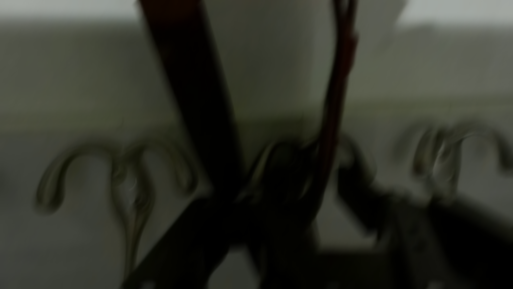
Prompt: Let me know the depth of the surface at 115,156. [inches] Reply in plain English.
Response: Seen from the camera, the surface at 115,156 lies at a depth of 5.8 in.

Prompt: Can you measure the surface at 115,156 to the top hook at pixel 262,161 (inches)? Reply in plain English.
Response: Going straight from the surface at 115,156 to the top hook at pixel 262,161 covers 2.9 in.

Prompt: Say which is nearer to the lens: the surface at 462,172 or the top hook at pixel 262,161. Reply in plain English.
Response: The nearer to the camera, of the surface at 462,172 and the top hook at pixel 262,161, is the top hook at pixel 262,161.

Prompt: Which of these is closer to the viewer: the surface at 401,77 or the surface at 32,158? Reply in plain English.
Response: From the camera's viewpoint, the closer of the surface at 401,77 and the surface at 32,158 is the surface at 32,158.

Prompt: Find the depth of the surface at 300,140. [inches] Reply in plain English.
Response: The surface at 300,140 sits 6.5 in from the camera.

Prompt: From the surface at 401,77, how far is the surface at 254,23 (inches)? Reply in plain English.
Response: The surface at 401,77 and the surface at 254,23 sit about 3.9 in from each other.

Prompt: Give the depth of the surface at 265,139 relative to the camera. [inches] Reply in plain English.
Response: The surface at 265,139 appears at a camera distance of 6.5 in.

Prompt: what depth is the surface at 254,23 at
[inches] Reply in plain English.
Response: The image puts the surface at 254,23 at a depth of 6.6 in.

